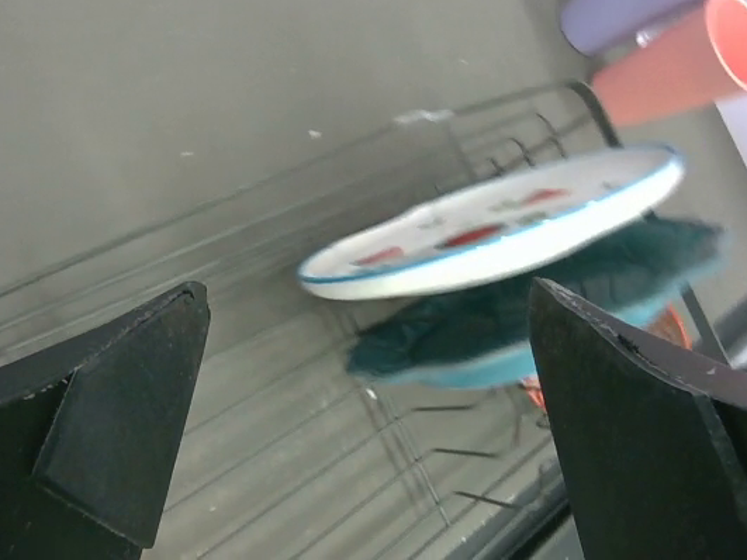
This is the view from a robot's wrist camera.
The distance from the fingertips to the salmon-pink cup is 42.4 centimeters.
